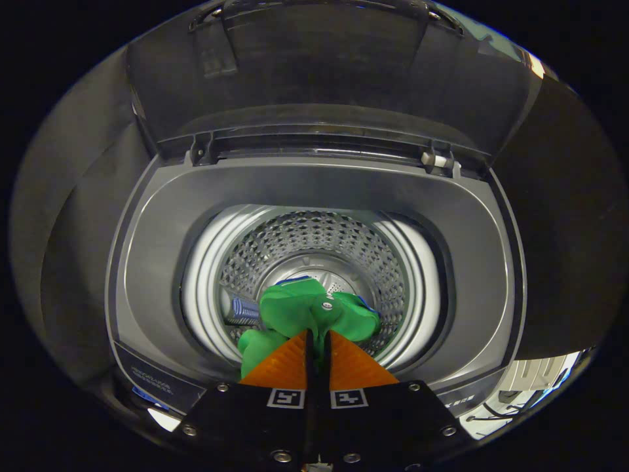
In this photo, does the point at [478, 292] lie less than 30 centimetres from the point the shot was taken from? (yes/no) Yes.
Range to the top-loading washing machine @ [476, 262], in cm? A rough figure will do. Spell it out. Sixteen centimetres.
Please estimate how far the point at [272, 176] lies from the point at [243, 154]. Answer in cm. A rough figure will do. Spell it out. Four centimetres.
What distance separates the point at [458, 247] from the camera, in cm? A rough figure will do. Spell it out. Nineteen centimetres.
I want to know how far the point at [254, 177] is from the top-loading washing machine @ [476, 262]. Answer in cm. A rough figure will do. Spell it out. Twenty-three centimetres.
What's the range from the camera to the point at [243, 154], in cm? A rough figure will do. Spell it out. Eighteen centimetres.
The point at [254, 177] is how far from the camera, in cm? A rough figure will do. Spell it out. Nineteen centimetres.
